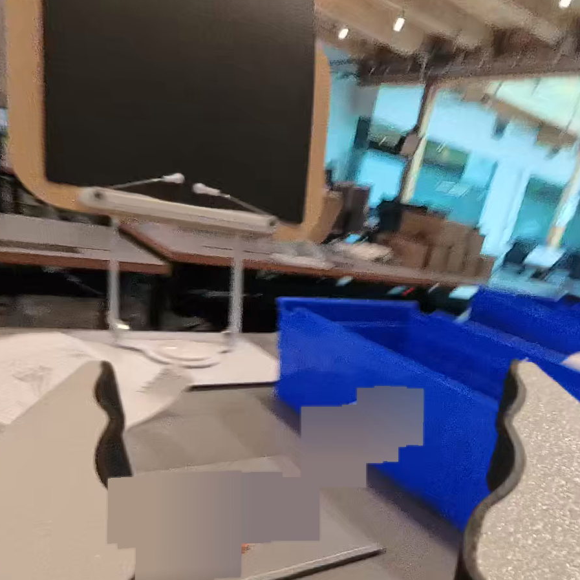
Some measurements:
Distance from camera: which is greater, point 136,397 or point 316,180?
point 316,180
What's the distance from my viewpoint to point 0,484 in cm? Round it. Leave out the unit.
8
What distance is point 253,62 from the camera at in cm? Round it. Leave out the unit.
66
Relative to the camera, is point 35,371 nearer than point 23,71?
Yes.
What distance is point 133,400 from the camera at in cm? Round it. Leave out the unit.
44
Please compute the straight-line distance between point 23,71 and point 316,180. (Unit: cm) Round it. Leave out the unit.
32
